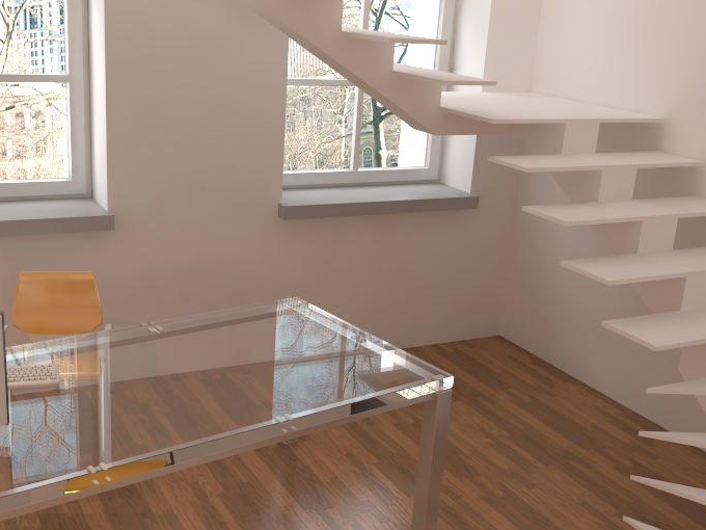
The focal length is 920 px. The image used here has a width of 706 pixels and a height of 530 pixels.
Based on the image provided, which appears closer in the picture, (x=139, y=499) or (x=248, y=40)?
(x=139, y=499)

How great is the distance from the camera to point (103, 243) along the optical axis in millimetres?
4811

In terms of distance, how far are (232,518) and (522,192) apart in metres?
3.07

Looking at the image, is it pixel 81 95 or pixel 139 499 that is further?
pixel 81 95

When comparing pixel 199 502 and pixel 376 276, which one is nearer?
pixel 199 502

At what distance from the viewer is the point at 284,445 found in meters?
4.56

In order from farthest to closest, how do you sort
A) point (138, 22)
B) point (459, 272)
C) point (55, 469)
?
point (459, 272) > point (138, 22) > point (55, 469)

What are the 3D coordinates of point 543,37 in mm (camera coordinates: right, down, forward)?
(1164, -1385, 5716)

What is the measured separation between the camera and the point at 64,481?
267 centimetres

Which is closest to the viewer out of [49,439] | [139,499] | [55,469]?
[55,469]

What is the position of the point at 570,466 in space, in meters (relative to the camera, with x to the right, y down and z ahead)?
(1.08, 1.00, 4.56)

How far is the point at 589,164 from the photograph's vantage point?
4396 millimetres

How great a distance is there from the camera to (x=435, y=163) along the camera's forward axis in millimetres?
6065

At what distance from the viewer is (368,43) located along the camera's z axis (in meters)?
4.47

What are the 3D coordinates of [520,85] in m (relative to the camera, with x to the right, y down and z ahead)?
(1.04, -1.11, 5.80)

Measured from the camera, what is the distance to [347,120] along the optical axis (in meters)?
7.67

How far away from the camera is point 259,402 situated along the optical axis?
129 inches

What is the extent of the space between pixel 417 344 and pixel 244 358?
249 cm

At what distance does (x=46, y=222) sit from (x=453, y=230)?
253 cm

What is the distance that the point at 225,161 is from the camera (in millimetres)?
5012

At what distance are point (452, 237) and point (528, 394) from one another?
1.13 m

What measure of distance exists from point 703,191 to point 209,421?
2.93m

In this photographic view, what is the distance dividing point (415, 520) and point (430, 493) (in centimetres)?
16
